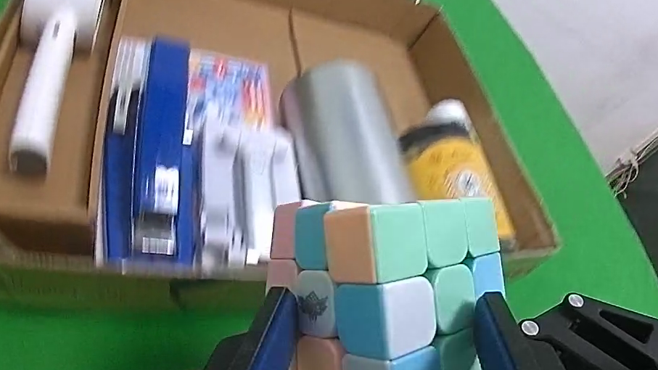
1. Sweeping your eyes across this photo in one direction, from which side, left or right, should you start so that the printed card pack at (228, 85) is seen before the matte grey cylinder at (344, 130)?
Left
2. After the wrist spins the camera half a turn around its viewing axis, where would the yellow-labelled jar be relative to the matte grey cylinder at (344, 130): left or right?
Left
3. If the printed card pack at (228, 85) got shoved toward the yellow-labelled jar, would it move to the right from the camera's view?
Yes
4. Which side edge of the image, left or right, would the blue flat pack at (158, 143) reach first if pushed sideways along the shortest route out?
Left
